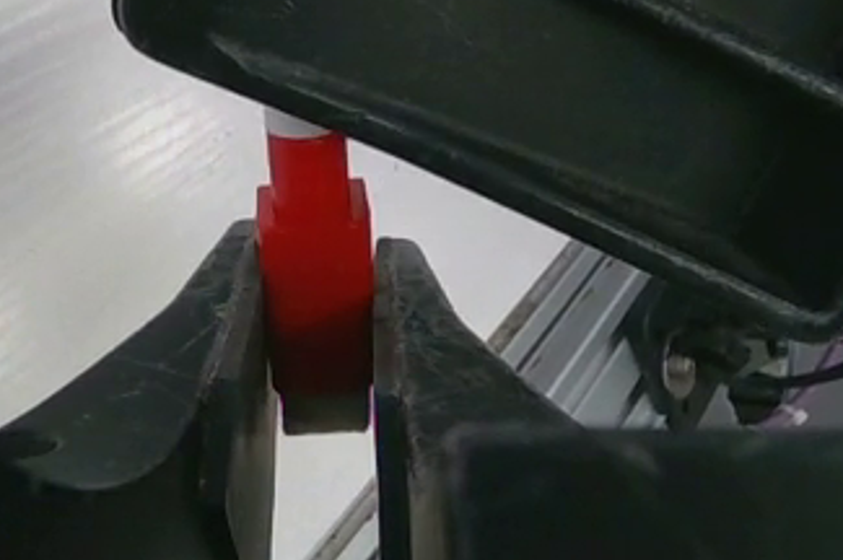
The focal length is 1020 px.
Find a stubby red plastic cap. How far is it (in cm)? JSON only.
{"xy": [312, 242], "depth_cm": 11.7}
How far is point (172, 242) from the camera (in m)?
0.27
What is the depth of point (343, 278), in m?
0.12
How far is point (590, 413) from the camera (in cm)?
41.8
